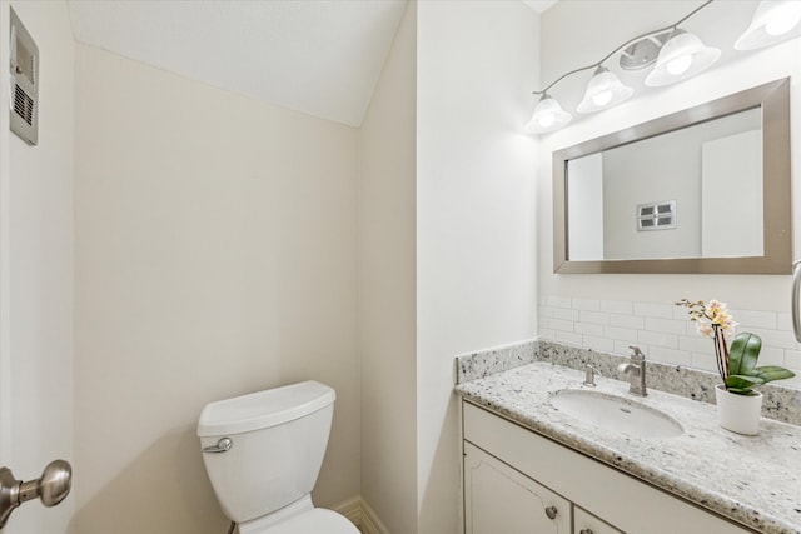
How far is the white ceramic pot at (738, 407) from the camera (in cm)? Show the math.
Edges: (715, 386), (758, 433)
True size ≈ 17.2 cm
Size in pixels = sqrt((758 - 715)^2 + (433 - 386)^2) = 64 px
Focal length ≈ 320 px
Distance from the camera = focal length * true size / size in pixels = 320 * 17.2 / 64 = 86.0 cm
